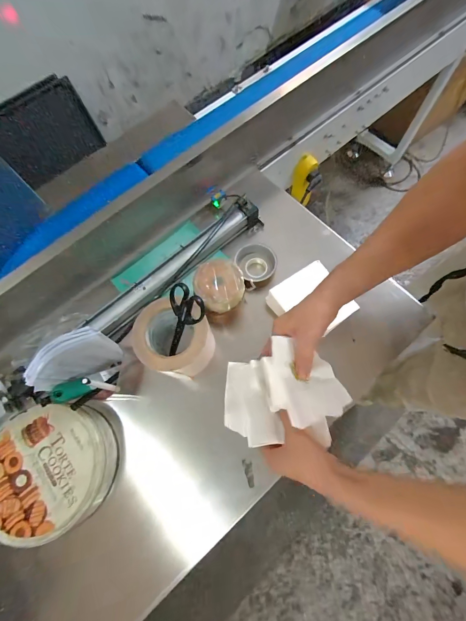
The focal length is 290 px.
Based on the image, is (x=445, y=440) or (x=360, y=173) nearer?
(x=445, y=440)

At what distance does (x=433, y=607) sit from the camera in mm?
970

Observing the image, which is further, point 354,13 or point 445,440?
point 445,440

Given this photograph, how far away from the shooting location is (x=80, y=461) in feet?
1.394

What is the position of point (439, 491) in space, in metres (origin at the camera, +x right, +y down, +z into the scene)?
(0.217, 0.190, 0.300)

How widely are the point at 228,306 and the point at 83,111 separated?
1.435 metres

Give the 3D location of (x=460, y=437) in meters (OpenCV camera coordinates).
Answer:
(0.906, 0.507, 1.141)

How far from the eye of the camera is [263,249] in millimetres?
577

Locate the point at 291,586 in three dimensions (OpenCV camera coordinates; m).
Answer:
(0.211, 0.984, 1.021)

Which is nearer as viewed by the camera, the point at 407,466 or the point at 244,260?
the point at 244,260

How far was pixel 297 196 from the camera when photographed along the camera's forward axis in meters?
0.830

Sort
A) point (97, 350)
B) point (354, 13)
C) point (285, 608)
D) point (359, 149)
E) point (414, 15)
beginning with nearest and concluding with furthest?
point (97, 350), point (414, 15), point (354, 13), point (285, 608), point (359, 149)

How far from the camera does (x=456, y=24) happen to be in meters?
0.839

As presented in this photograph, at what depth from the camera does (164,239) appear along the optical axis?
61.1cm

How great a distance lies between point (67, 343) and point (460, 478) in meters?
1.468

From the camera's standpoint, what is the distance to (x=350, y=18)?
842 millimetres

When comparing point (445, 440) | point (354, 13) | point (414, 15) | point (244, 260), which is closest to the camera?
point (244, 260)

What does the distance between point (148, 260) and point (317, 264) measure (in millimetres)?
348

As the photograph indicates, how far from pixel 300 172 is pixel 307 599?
1.413 m

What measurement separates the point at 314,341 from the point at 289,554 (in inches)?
42.47

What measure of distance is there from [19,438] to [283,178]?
0.792m

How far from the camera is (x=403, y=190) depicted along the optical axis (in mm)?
1595

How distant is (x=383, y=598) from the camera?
3.285 ft
